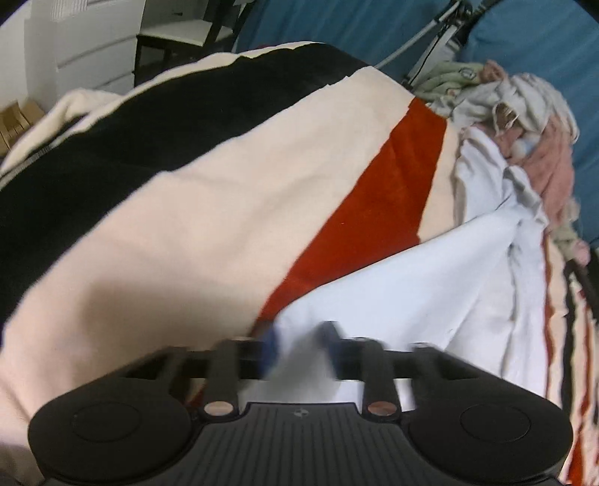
Prompt: How much further from the lens than the striped blanket @ 232,208 is the point at 392,126?
Response: 6.3 inches.

Prompt: How far apart, point to point, are the blue curtain @ 336,22 and the striped blanket @ 232,208?
Response: 61.9 inches.

Prompt: How far off is the point at 272,105 from whoever took this picture?
Response: 9.5 inches.

Prompt: Tell me how far into the scene the blue curtain @ 336,22 sits, measured from the camera.
Response: 42.9 inches.

Prompt: Which sits further from the lens, the pale white garment @ 431,285 or the point at 440,222?
Response: The point at 440,222.

Prompt: I'm wondering how far the point at 367,289 is from the pale white garment @ 431,285.
Response: 2.7 inches.

Prompt: Checking: how far is the point at 392,126 from the point at 203,284?
Response: 12.7 inches.

Prompt: Check the photo: how much farther is the point at 367,289 than the point at 203,284?
Response: 1.3 inches.

